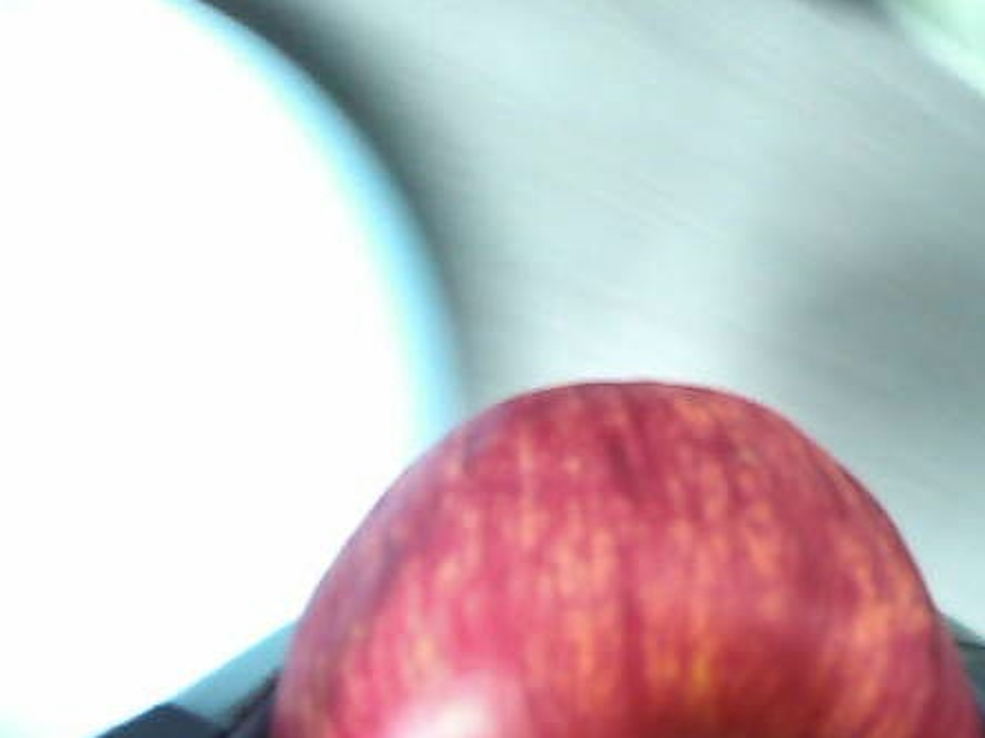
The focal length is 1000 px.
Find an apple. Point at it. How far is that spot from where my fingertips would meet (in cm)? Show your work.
Where the fingertips would meet: pixel (620, 611), depth ≈ 13.4 cm
Apple: pixel (626, 665), depth ≈ 7.4 cm
Ahead = object depth - fingertip depth = 7.4 - 13.4 = -6.0 cm
Right of the fingertips ≈ 0.1 cm
Down from the fingertips ≈ -0.7 cm
Total distance = √(ahead² + right² + down²) = √((-6.0)² + 0.1² + (-0.7)²) = 6.0 cm
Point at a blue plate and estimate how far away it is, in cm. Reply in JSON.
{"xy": [118, 333], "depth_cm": 24.2}
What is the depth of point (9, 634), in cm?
25.3
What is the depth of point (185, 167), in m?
0.24
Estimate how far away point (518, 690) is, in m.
0.07
